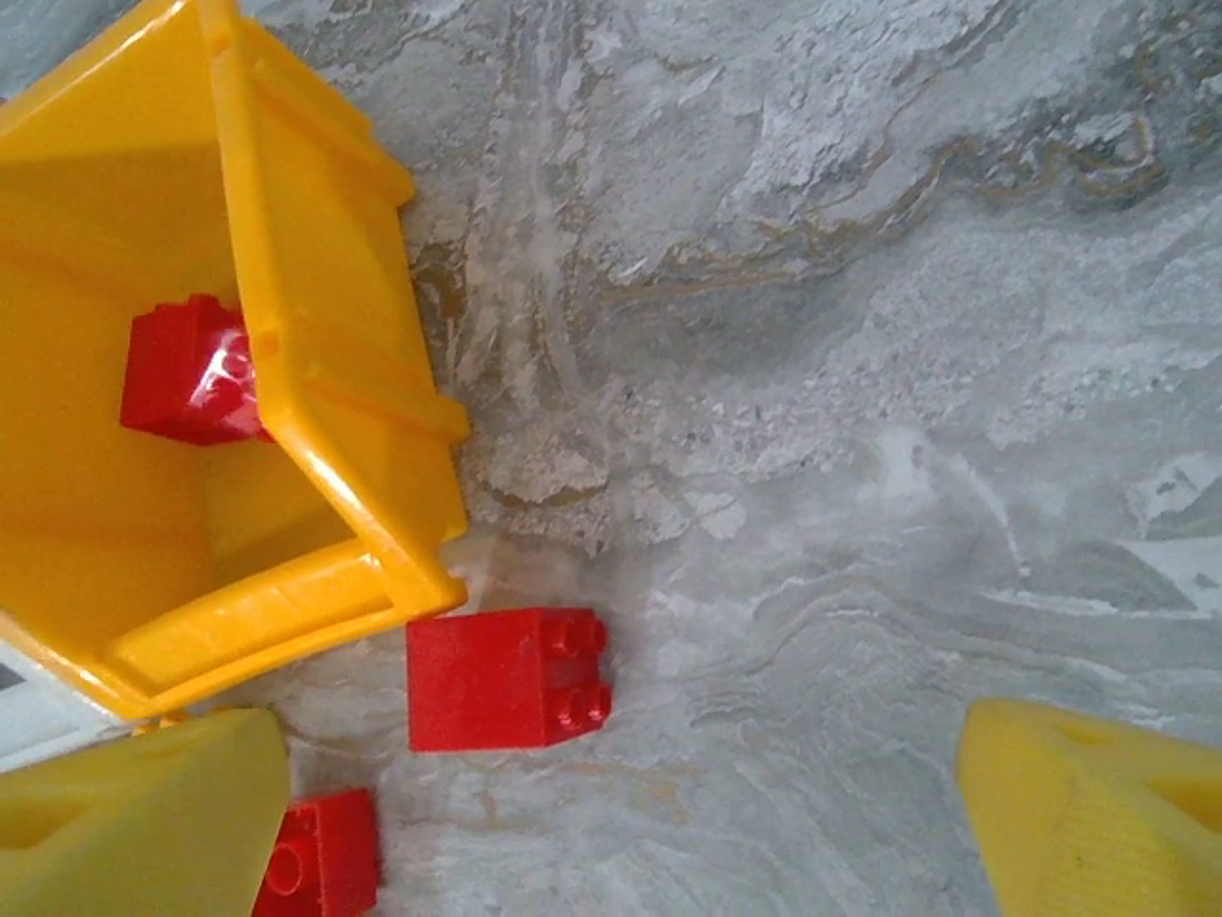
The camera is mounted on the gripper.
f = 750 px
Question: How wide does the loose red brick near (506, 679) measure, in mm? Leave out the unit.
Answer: 31

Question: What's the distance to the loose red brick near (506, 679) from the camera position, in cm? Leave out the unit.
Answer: 17.4

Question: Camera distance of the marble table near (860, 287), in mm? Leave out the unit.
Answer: 189

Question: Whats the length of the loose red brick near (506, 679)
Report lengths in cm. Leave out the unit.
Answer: 4.8

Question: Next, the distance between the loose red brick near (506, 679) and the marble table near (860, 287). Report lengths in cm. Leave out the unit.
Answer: 13.0

